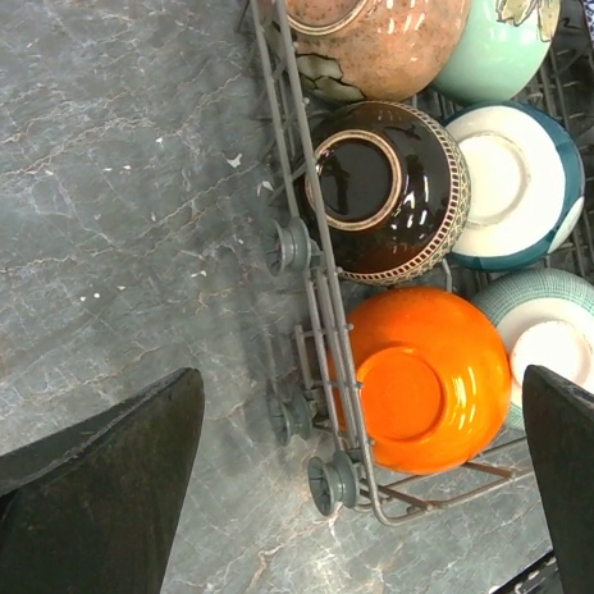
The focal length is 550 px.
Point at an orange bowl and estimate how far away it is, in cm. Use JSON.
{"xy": [432, 361], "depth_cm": 29.6}
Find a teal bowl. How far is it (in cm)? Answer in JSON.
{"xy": [503, 45], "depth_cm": 32.7}
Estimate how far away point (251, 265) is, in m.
0.351
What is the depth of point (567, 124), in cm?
47.7
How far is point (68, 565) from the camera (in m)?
0.081
